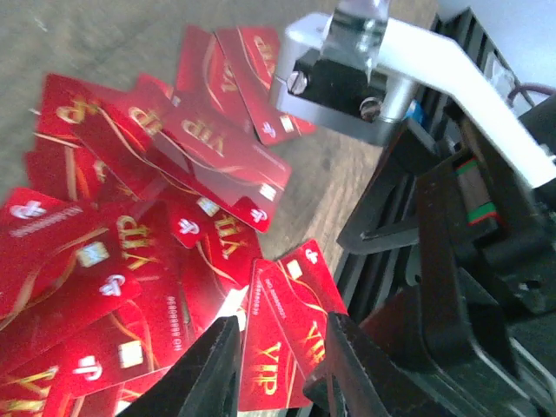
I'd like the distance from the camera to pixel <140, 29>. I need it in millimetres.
Somewhere near 200mm.
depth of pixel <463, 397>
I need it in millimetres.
I'd estimate 72mm.
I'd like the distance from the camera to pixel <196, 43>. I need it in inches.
It's 8.6in away.
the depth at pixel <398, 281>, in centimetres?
Approximately 27.5cm.
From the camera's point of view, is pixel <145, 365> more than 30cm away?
No.
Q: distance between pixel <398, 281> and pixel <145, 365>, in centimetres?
Just about 19.6cm.
